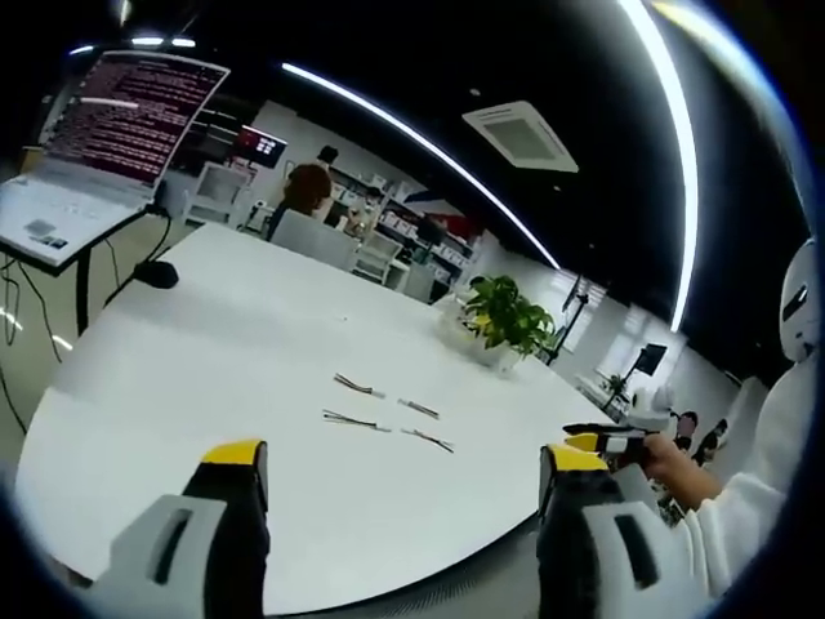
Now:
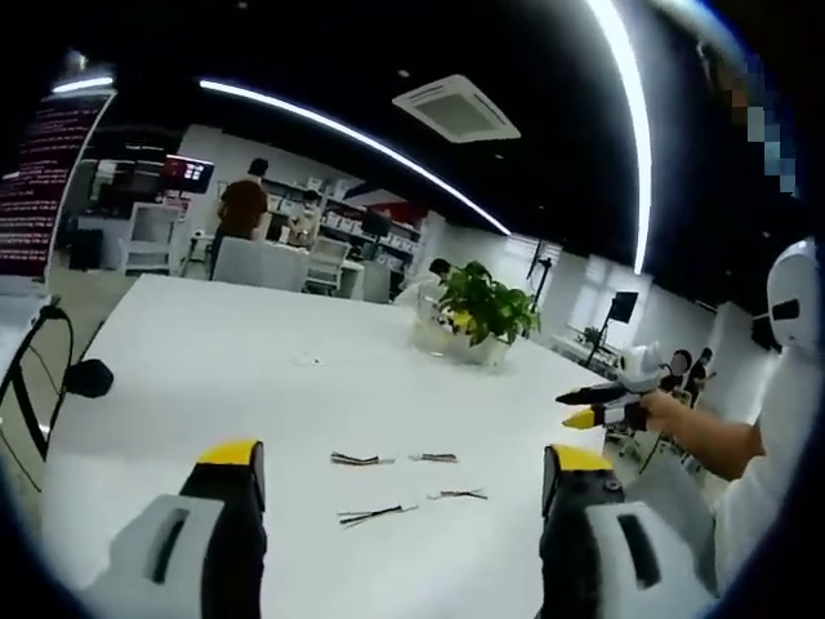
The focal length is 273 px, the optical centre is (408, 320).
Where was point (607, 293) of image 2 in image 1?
[640, 344]
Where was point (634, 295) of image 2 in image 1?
[663, 349]
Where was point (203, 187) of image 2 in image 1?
[272, 162]
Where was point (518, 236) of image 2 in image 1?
[566, 272]
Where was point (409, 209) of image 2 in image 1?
[465, 224]
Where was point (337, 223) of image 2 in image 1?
[394, 224]
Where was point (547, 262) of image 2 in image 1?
[584, 298]
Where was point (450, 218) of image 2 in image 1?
[504, 241]
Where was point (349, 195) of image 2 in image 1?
[411, 199]
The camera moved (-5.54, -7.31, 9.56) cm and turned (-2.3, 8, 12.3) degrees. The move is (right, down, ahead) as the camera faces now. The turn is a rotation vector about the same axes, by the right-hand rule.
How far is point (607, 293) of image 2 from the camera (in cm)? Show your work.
Same point in image 1: (640, 344)
Lens distortion: too large to triangulate
Depth ~ 443.3 cm
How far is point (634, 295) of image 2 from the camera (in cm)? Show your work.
Same point in image 1: (663, 349)
Lens distortion: too large to triangulate
Depth ~ 223.7 cm
